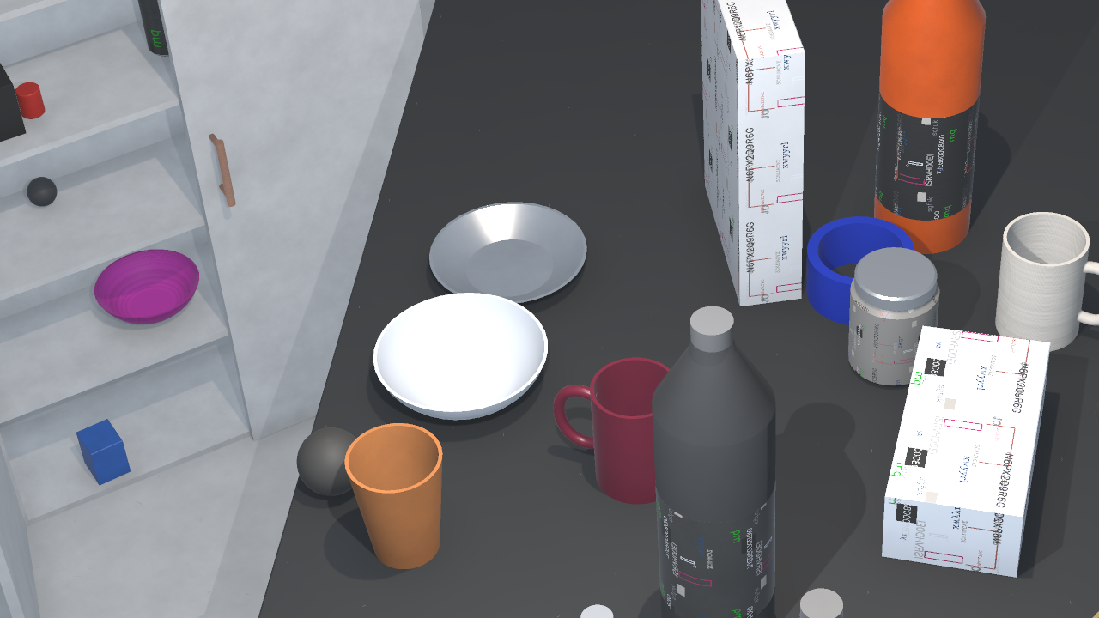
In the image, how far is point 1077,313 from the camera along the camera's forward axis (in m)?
1.939

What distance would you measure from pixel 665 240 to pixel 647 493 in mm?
336

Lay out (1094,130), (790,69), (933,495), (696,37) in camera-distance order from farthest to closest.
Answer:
(696,37) > (1094,130) > (790,69) > (933,495)

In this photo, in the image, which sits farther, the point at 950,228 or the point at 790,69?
the point at 950,228

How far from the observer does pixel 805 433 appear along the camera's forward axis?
74.58 inches

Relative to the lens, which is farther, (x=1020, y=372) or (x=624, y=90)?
(x=624, y=90)

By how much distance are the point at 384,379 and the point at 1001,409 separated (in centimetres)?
51.8

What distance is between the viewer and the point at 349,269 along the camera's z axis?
314.0 cm

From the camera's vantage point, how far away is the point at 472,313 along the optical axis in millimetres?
1996

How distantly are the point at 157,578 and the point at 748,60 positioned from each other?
1513mm

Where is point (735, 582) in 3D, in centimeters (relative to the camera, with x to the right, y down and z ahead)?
(13.7, 20.2, 166.0)

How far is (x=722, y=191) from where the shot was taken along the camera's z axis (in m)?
2.034

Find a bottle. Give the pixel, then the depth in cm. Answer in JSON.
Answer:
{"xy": [715, 478], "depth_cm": 158.5}

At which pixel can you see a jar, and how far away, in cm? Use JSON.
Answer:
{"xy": [890, 313], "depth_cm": 187.3}

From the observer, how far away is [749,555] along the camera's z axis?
1647 millimetres

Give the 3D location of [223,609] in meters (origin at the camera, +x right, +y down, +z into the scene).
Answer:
(-0.436, 0.403, 3.007)

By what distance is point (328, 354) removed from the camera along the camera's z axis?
321.5 cm

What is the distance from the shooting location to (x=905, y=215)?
203.4 centimetres

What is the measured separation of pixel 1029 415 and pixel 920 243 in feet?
0.971
